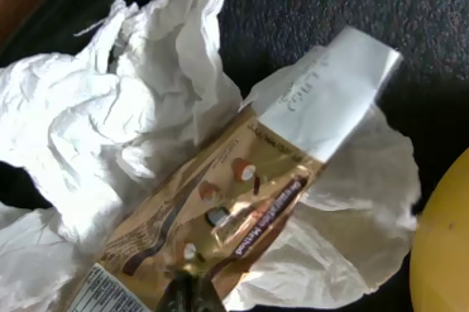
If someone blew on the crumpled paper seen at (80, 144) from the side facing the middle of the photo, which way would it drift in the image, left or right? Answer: Left.
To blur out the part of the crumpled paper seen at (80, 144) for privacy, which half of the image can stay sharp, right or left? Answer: Right.
